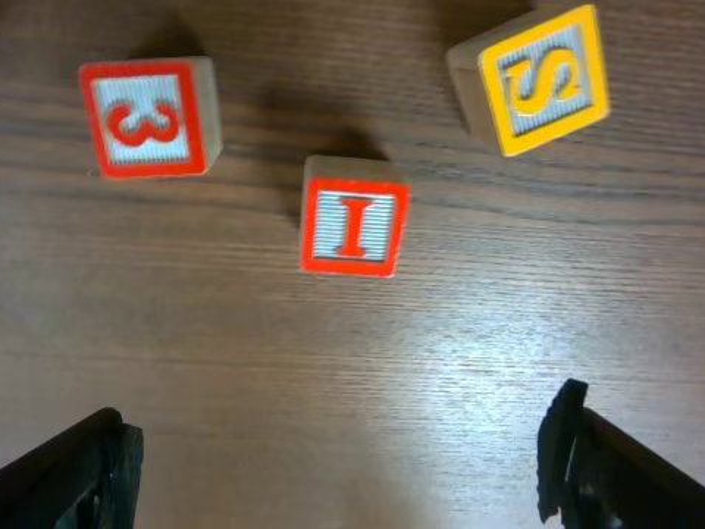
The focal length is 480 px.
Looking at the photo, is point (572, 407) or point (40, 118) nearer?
point (572, 407)

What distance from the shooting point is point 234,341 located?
0.628 feet

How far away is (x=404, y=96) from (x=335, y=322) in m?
0.09

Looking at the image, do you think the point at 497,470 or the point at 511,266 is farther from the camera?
the point at 497,470

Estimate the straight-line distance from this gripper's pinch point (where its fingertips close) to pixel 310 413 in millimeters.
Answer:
122

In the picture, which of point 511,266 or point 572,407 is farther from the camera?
point 511,266

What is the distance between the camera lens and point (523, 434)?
0.23 metres

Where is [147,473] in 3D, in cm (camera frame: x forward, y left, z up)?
(21.8, 9.7, -9.9)

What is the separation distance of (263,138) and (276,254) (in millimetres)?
43

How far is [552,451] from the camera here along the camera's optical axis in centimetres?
9.4

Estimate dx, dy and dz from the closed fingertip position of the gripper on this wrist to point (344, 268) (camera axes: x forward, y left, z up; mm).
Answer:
(54, -5, 34)

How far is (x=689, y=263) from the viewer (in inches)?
7.82

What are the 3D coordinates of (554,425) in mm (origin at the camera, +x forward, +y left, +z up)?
(93, -38, -30)

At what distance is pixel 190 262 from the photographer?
175 millimetres

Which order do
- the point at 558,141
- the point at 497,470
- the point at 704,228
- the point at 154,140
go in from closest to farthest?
the point at 154,140 < the point at 558,141 < the point at 704,228 < the point at 497,470

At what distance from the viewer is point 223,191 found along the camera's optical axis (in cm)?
16.4

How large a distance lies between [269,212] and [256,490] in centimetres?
14.3

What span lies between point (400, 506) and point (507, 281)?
13.2 cm

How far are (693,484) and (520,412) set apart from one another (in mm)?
166

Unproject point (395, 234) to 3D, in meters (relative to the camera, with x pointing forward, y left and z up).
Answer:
(0.146, -0.013, 0.009)

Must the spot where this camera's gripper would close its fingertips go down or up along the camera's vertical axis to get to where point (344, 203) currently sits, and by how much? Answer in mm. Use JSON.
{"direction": "up", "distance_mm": 52}

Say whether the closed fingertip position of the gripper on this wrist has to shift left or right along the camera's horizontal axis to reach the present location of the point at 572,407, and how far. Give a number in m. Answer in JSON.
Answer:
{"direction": "right", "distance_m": 0.048}

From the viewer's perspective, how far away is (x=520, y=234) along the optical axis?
0.18 metres

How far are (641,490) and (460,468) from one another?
0.592 ft

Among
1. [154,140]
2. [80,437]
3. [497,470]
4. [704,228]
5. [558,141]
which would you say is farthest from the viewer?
[497,470]

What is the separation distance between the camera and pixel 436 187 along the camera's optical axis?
17.3 cm

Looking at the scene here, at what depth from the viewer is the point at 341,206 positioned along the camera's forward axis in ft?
0.46
